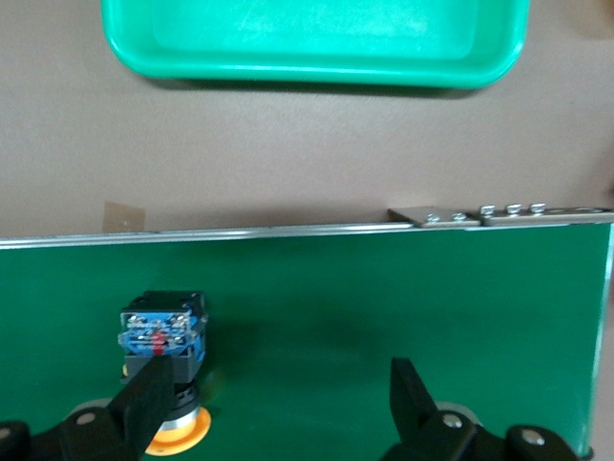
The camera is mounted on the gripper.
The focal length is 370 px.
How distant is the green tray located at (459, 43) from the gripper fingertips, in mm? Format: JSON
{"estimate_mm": 229}
